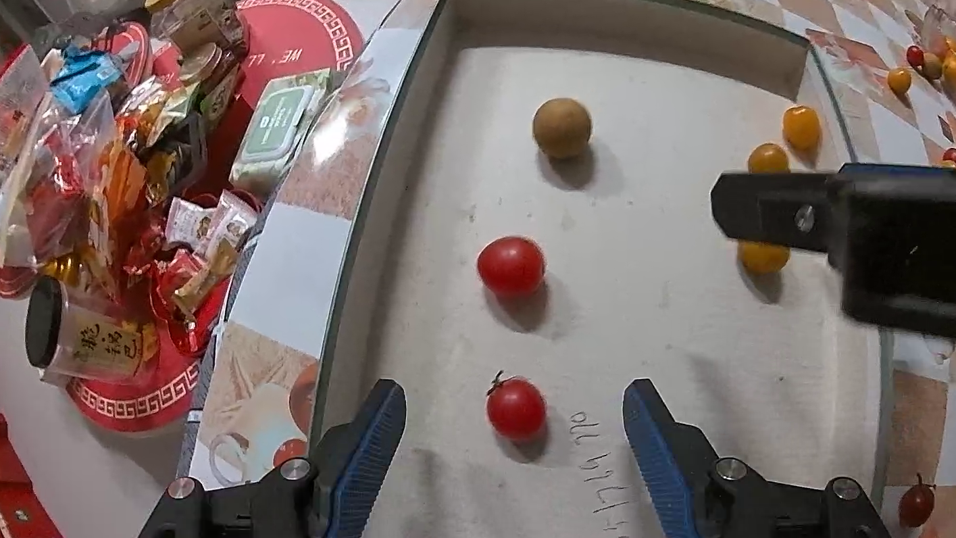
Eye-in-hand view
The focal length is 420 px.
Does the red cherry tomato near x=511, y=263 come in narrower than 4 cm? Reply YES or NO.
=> YES
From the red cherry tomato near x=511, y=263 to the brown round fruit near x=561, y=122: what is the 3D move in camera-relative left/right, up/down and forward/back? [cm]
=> right 2.0 cm; up 5.7 cm; forward 1.5 cm
